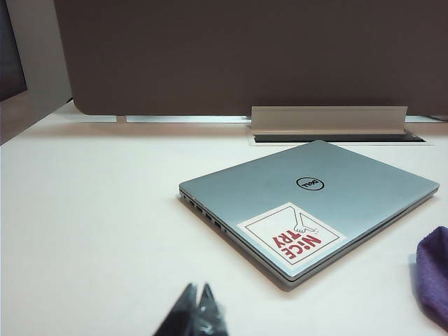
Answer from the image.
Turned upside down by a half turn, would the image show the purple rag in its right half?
No
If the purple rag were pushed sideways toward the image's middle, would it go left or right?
Left
